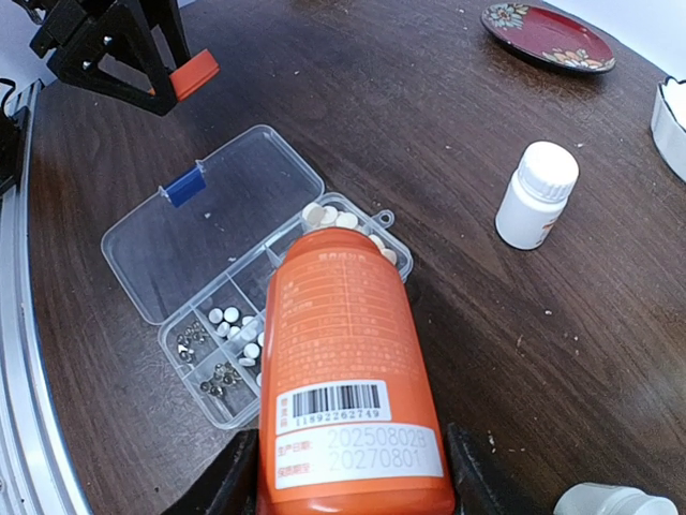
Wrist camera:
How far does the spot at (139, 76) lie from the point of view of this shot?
34.2 cm.

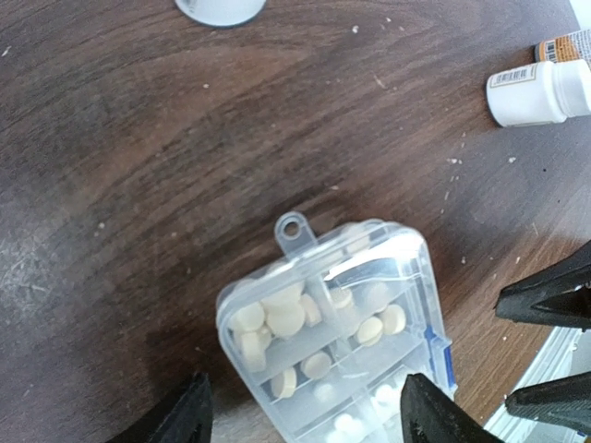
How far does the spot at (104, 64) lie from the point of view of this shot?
7.3 cm.

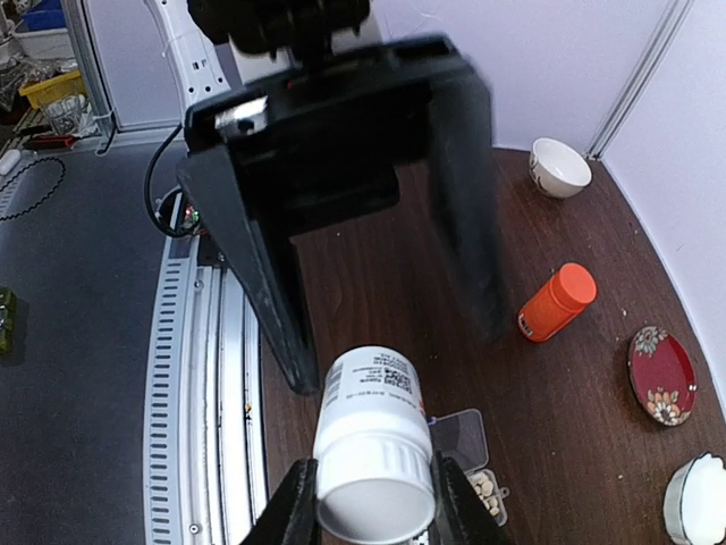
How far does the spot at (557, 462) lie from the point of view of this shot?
37.1 cm.

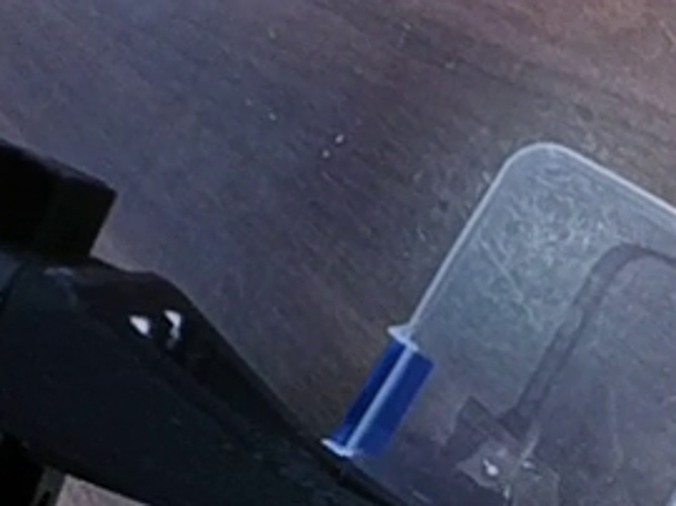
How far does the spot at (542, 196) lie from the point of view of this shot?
20.4 cm.

